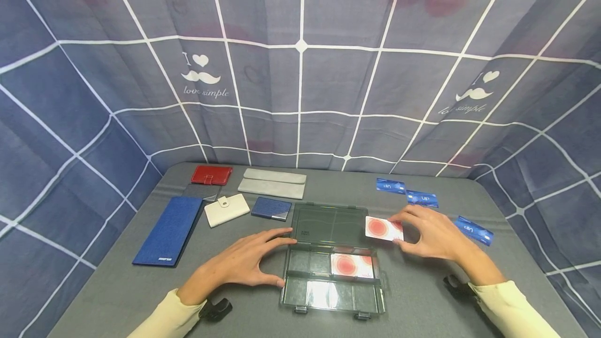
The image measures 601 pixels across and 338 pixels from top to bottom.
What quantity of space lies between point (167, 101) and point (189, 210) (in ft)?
1.020

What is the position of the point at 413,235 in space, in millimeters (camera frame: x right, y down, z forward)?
(280, 187, 547)

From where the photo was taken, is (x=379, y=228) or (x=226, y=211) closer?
(x=379, y=228)

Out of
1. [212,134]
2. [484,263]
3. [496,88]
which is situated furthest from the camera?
[212,134]

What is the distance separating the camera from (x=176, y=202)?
1.866 ft

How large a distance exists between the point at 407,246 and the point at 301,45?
1.643 feet

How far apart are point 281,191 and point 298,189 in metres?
0.049

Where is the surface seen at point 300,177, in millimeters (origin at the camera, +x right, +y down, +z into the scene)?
(-9, 30, 660)

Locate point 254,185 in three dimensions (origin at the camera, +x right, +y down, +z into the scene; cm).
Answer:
(-14.3, 5.6, 64.0)

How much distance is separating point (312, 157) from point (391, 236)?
34.3 centimetres

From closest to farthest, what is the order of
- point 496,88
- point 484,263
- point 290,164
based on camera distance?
1. point 484,263
2. point 496,88
3. point 290,164

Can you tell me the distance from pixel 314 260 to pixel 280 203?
7.28 inches

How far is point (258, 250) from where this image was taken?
437 mm

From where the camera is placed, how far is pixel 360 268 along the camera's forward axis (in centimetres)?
48.6

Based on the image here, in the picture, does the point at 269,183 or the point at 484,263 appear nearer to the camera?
the point at 484,263

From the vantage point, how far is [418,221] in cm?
44.7

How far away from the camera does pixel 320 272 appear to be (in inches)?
18.81

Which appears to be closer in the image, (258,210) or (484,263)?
(484,263)

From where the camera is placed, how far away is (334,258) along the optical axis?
500 mm

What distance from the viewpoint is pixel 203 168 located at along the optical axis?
669 mm

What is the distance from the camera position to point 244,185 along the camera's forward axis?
637 mm

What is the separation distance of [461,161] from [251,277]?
67.4 cm

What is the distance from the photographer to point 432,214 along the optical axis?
18.17 inches
